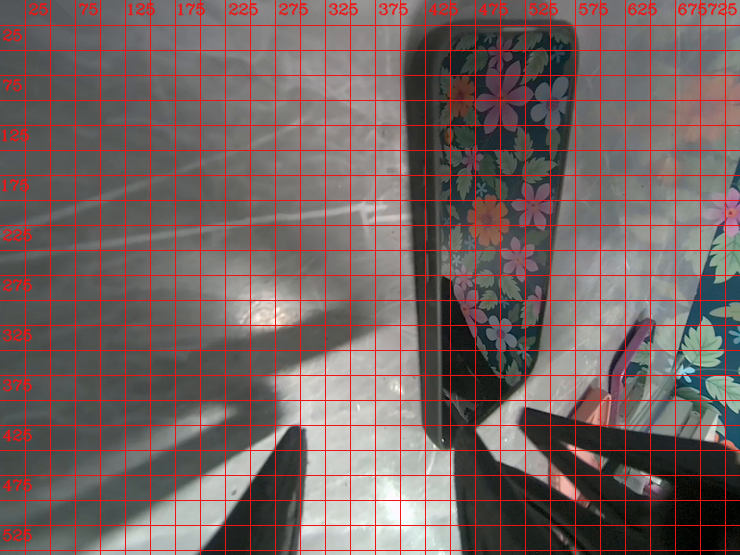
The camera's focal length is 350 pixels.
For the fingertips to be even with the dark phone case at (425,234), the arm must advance 5 centimeters.
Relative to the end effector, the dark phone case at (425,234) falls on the right.
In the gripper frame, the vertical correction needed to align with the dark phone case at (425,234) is 4 centimeters up.
